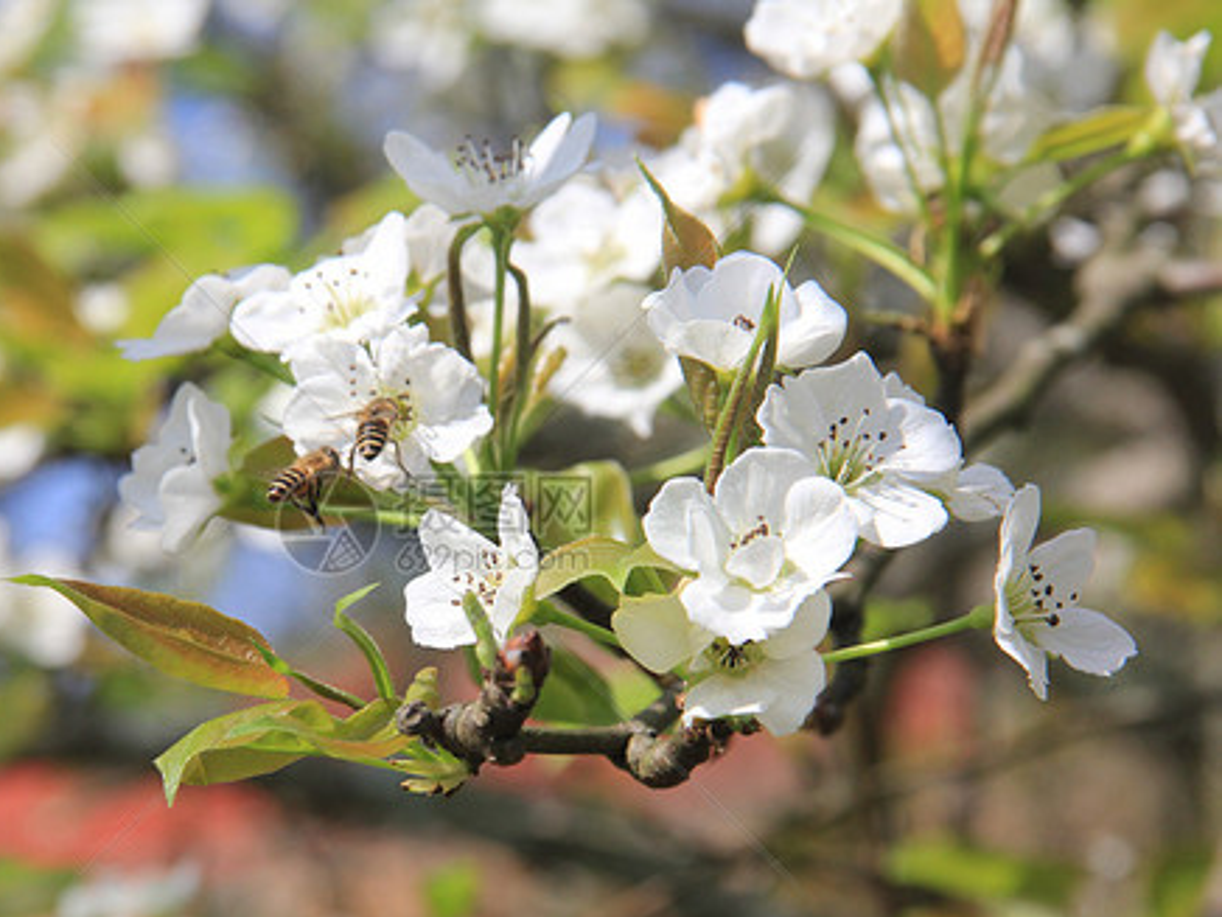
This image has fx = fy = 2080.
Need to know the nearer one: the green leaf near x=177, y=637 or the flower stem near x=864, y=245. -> green leaf
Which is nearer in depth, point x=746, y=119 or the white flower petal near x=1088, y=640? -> white flower petal near x=1088, y=640
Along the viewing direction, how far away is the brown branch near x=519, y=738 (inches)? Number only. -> 12
